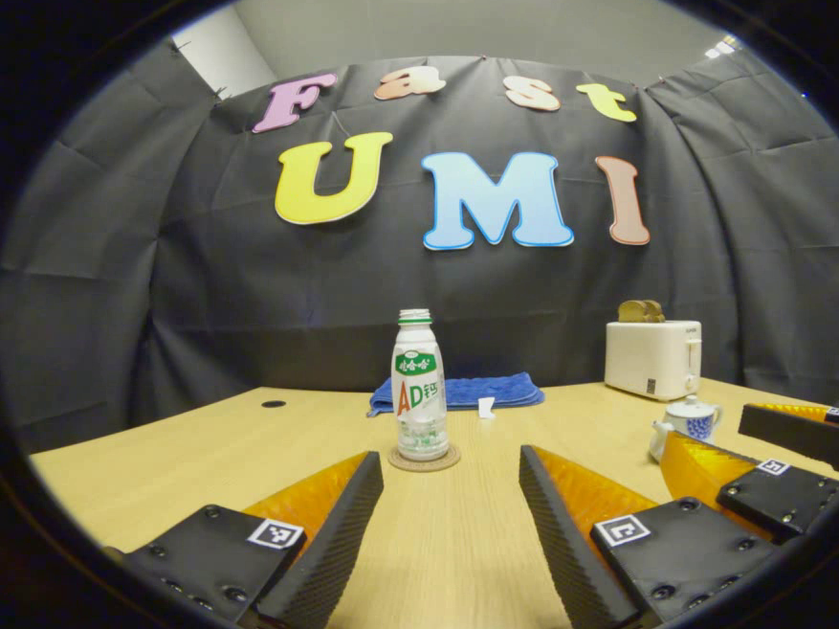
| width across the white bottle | 6.3 centimetres |
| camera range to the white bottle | 34.5 centimetres |
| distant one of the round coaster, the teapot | the round coaster |
